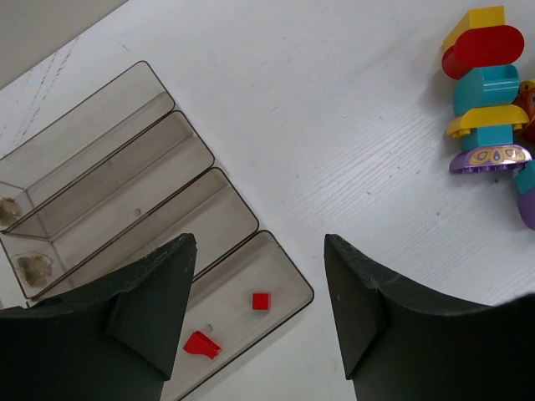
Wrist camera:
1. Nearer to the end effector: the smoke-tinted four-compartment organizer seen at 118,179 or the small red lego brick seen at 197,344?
small red lego brick
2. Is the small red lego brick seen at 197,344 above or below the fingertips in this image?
below
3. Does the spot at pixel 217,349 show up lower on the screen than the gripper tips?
yes
